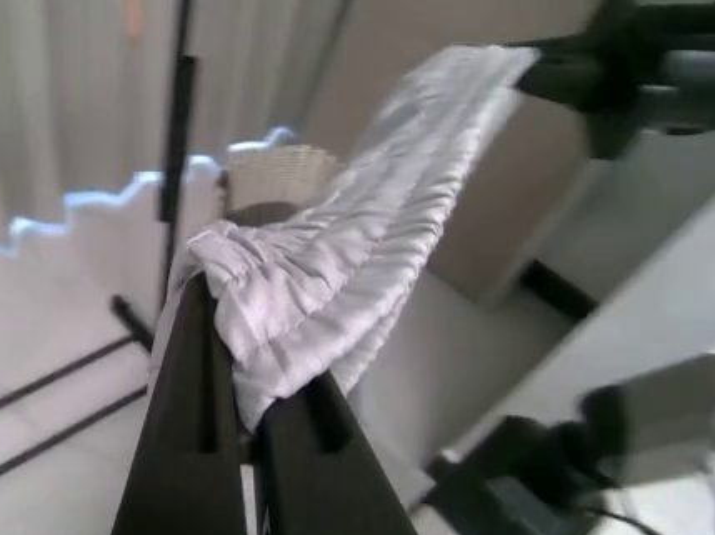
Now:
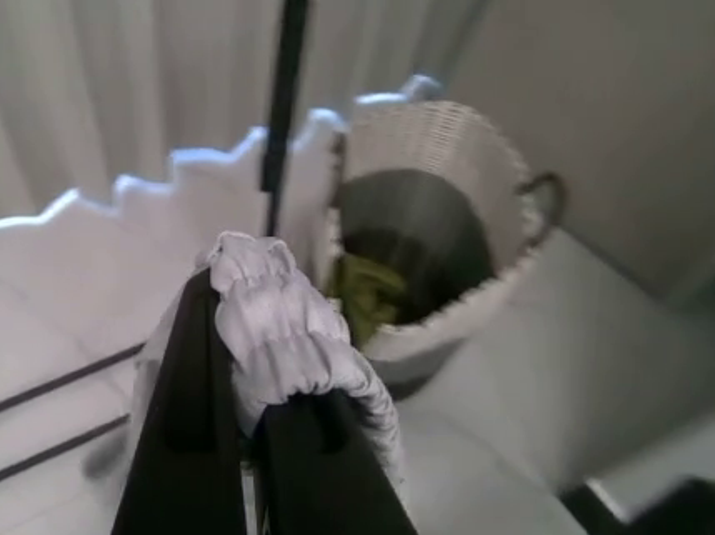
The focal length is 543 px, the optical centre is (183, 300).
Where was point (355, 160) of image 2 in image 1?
[237, 194]
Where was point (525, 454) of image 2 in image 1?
[394, 437]
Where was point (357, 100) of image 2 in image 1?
[229, 148]
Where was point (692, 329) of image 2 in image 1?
[502, 324]
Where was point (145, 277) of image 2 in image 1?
[48, 312]
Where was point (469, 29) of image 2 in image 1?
[315, 88]
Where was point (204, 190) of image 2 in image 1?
[97, 229]
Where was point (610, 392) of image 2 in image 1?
[452, 379]
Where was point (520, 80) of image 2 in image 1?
[359, 130]
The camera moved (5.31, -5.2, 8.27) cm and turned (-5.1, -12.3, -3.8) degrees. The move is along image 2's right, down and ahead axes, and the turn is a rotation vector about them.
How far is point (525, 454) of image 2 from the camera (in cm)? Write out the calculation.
In image 1: (394, 437)
Lens distortion: small
With the camera's turn undone = (394, 437) rotated by (5.1, 12.3, 3.8) degrees = (527, 418)
Disparity in y = 418 − 454 = -36 px
Pixels from centre = 418 − 300 = 118 px
Depth = (focal length × move down − pixels from centre × move ahead) / disparity = (543 × (-5.2) − 118 × 8.27) / (-36) = (-2823.6 − 975.86) / (-36) = -3799.46 / (-36) = 105.5 cm
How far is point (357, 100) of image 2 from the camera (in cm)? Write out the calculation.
In image 1: (229, 148)
Lens distortion: small
With the camera's turn undone = (229, 148) rotated by (5.1, 12.3, 3.8) degrees = (366, 94)
Disparity in x = 366 − 357 = 9 px, too small to triangulate
Estimated depth ≈ 157.3 cm
